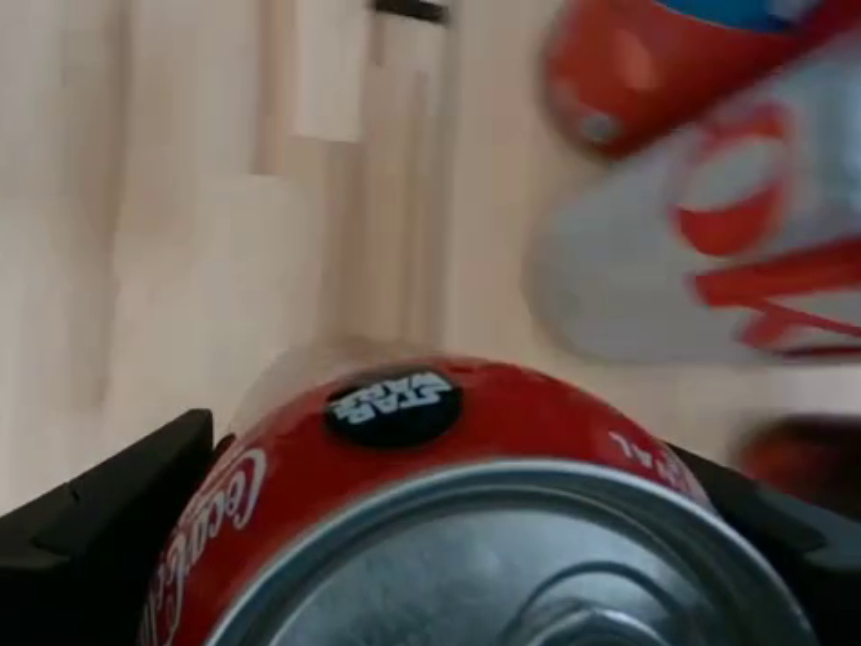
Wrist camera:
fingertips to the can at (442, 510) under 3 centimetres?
No.
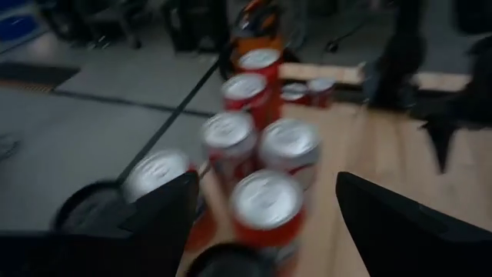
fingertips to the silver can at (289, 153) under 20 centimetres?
Yes.
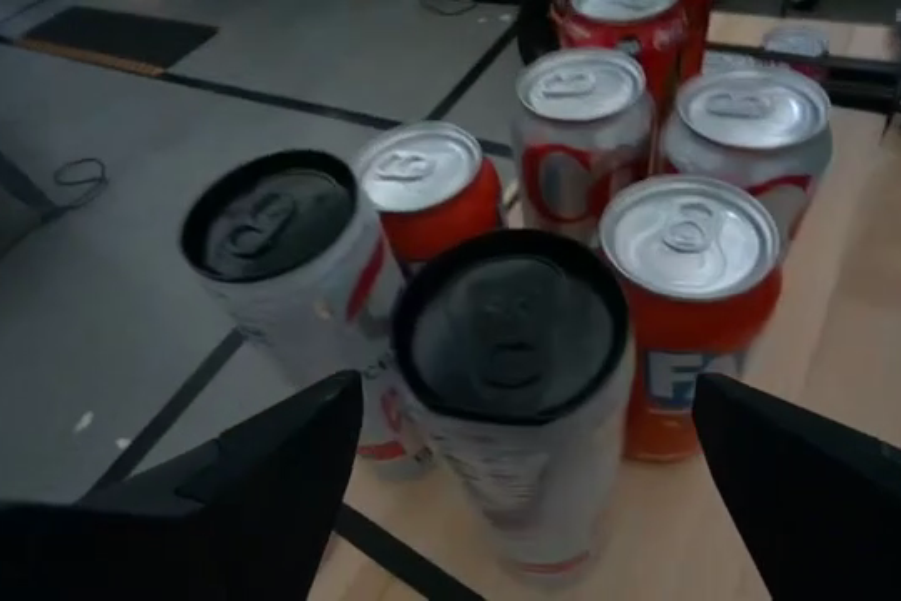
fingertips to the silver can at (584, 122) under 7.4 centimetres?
No.
